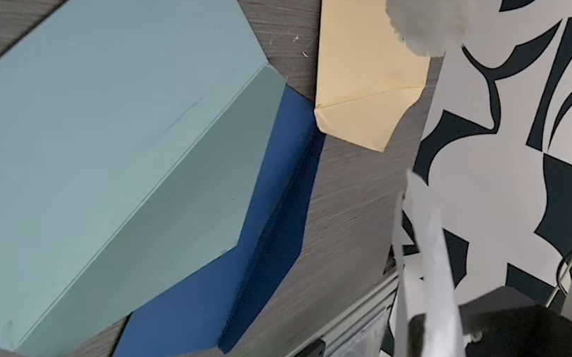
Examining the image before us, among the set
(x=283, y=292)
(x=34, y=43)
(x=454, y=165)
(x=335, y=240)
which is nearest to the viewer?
(x=34, y=43)

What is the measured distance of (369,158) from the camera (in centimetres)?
53.8

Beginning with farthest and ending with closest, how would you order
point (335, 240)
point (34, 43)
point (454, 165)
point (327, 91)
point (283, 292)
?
point (454, 165)
point (335, 240)
point (283, 292)
point (327, 91)
point (34, 43)

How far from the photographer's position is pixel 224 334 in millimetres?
444

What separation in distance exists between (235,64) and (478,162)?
0.448 metres

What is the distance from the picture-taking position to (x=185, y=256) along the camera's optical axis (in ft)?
1.083

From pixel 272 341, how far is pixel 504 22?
48.2cm

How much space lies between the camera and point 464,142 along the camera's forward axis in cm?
65.8

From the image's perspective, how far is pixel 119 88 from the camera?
11.16 inches

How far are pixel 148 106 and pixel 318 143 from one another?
0.523ft

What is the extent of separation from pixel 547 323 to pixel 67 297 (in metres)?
0.265

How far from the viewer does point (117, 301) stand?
339 millimetres

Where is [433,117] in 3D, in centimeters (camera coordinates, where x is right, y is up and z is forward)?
(22.6, 8.8, 68.5)

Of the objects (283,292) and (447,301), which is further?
(283,292)

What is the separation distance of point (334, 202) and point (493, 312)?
0.344 m

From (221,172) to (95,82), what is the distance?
9.5 centimetres

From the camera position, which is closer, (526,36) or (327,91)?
(327,91)

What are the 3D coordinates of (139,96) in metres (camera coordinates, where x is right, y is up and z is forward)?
(-0.075, 0.042, 0.293)

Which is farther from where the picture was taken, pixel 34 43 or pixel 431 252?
pixel 34 43

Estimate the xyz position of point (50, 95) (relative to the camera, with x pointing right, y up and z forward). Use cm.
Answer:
(-10.4, 3.6, 26.0)

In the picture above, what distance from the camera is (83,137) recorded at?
0.280m

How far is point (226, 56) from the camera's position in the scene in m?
0.325

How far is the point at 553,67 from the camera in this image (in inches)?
22.00
